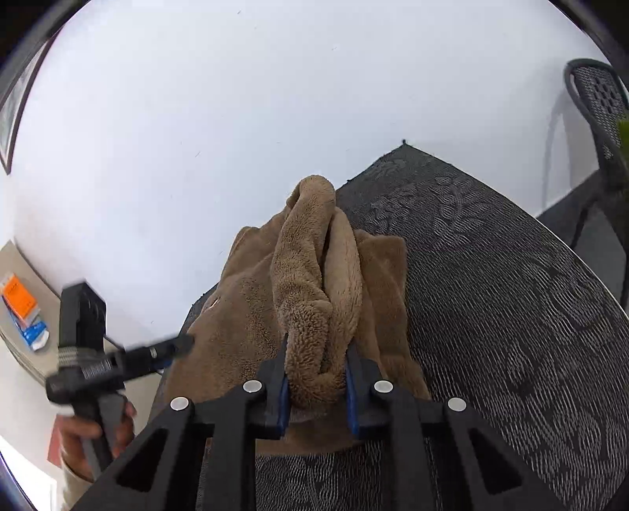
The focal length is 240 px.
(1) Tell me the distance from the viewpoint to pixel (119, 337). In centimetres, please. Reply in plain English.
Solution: Measured from the camera, pixel (119, 337) is 82.2 centimetres away.
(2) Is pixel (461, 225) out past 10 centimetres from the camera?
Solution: yes
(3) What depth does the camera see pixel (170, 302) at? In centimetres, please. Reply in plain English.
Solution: The camera sees pixel (170, 302) at a depth of 69.7 centimetres.
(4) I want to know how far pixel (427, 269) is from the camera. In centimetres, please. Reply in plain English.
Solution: In this image, the depth of pixel (427, 269) is roughly 21.9 centimetres.
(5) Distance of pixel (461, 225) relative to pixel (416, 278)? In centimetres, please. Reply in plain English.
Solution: Straight-line distance, pixel (416, 278) to pixel (461, 225): 7.7 centimetres.
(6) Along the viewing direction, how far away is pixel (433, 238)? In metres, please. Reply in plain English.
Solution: Pixel (433, 238) has a depth from the camera of 0.239 metres.
